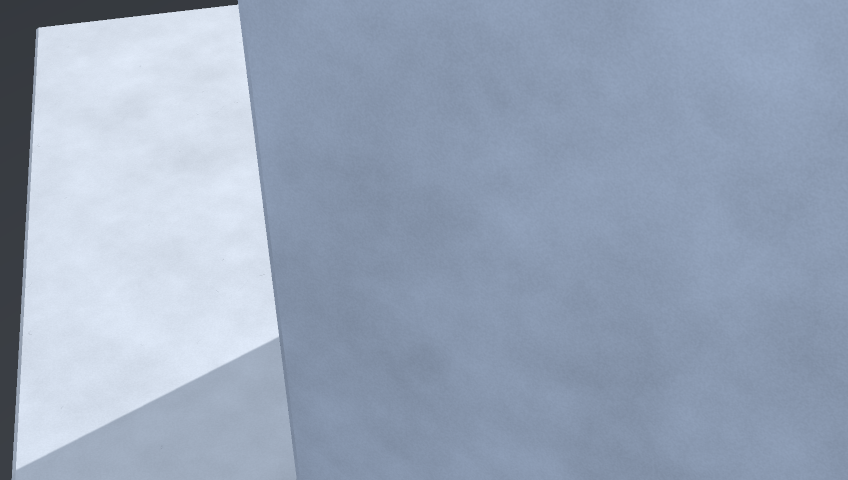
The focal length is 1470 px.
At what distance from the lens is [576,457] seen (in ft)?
1.538

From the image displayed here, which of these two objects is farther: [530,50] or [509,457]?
[509,457]

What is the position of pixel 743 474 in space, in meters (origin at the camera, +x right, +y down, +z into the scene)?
(0.095, 0.070, 0.436)

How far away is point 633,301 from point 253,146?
0.428 m

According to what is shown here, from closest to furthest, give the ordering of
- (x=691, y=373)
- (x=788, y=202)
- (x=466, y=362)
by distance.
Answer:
(x=788, y=202), (x=691, y=373), (x=466, y=362)

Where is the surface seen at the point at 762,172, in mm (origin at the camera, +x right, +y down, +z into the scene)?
(86, -17, 373)

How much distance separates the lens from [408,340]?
0.478 m

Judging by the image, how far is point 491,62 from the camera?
39.7 cm

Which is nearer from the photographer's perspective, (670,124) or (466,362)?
(670,124)

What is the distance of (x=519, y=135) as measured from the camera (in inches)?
15.99

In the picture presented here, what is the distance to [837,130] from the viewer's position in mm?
355

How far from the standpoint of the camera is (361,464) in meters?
0.529

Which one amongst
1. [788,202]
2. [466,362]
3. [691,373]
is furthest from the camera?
[466,362]

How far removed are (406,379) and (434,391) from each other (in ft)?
0.035

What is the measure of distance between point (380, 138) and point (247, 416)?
9.65 inches

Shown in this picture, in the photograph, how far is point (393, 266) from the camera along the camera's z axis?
0.462 m

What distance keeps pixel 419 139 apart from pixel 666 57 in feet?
0.284

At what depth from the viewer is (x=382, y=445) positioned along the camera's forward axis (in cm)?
51.7

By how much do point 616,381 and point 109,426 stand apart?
283 millimetres

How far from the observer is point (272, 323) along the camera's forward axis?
0.693 meters

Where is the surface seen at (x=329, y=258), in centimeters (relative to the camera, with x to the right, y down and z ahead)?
(-3.1, 0.6, 47.5)

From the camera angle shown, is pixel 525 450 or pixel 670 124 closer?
pixel 670 124

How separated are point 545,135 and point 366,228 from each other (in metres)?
0.081
